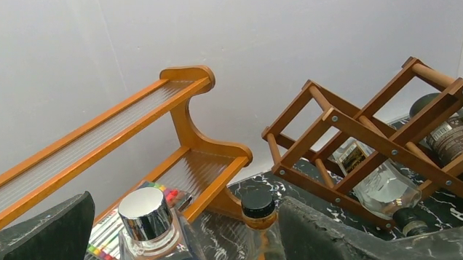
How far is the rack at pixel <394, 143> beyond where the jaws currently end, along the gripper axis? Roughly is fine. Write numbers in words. nine inches
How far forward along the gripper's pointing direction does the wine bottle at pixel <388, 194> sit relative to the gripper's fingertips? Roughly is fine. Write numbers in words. seven inches
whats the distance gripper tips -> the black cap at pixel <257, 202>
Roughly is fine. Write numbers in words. five inches
